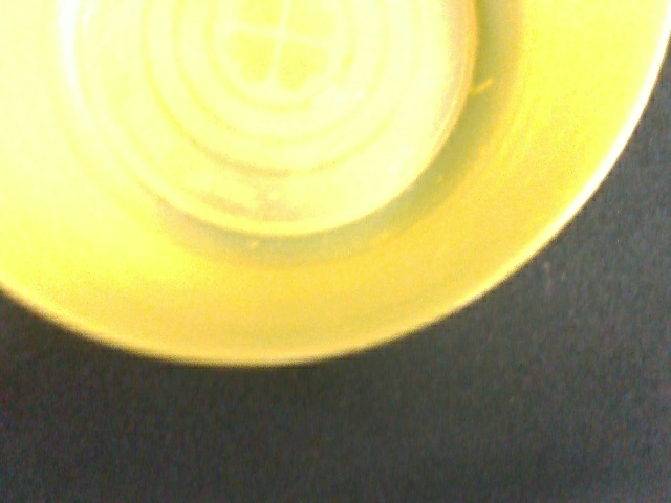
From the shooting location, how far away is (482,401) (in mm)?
136

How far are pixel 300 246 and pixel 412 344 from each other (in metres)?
0.032

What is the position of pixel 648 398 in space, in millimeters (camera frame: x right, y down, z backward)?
(66, 31, -136)

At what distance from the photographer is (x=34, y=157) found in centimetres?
11.8

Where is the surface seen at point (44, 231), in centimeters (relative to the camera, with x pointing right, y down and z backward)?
(-4.7, -0.3, -10.5)

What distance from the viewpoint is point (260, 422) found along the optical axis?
13.6 centimetres

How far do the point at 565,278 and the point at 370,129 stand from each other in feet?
0.171

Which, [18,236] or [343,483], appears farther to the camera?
[343,483]

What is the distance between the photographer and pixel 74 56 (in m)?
0.134

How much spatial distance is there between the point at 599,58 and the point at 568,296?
0.053 meters

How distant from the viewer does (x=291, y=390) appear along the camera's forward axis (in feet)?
0.448

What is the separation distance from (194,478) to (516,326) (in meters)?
0.076

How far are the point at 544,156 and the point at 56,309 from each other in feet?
0.256

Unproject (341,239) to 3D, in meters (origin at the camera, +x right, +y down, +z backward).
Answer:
(0.001, -0.003, -0.133)

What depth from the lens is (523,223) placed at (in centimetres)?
9.5

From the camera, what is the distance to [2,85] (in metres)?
0.123

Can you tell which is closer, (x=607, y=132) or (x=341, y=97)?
(x=607, y=132)

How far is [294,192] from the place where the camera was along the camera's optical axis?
0.135 m

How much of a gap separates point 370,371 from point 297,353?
5.0cm

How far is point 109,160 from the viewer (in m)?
0.133
